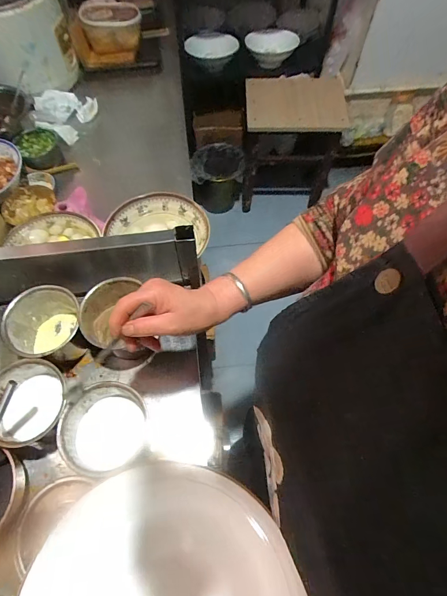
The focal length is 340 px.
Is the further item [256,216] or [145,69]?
[256,216]

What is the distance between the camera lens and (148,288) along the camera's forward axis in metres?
0.352

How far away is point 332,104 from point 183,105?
0.627m

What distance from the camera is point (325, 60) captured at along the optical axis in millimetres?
1486

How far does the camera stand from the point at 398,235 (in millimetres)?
218

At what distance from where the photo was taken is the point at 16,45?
0.948m

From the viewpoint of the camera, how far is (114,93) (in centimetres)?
125.6

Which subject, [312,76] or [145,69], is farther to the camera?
[312,76]

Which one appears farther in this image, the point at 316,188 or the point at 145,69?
the point at 316,188

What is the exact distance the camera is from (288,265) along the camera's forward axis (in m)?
0.402

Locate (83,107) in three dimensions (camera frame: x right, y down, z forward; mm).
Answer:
(-418, -562, 1037)

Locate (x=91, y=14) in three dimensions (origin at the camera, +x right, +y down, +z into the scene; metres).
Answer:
(-0.444, -0.940, 1.188)

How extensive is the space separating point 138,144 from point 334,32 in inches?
35.07

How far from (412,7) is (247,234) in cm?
100.1

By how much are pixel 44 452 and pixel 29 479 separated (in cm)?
3.7

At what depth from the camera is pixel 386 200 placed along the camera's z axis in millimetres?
226

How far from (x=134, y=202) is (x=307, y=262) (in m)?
0.477

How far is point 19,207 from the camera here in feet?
2.599

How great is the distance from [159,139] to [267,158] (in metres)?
0.502

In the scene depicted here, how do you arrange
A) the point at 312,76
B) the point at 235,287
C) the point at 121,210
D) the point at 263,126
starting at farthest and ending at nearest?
the point at 312,76 > the point at 263,126 > the point at 121,210 > the point at 235,287

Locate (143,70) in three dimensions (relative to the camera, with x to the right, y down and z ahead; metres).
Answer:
(-0.280, -0.784, 1.231)

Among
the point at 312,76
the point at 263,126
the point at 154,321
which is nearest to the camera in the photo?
the point at 154,321

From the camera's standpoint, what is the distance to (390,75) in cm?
151.2
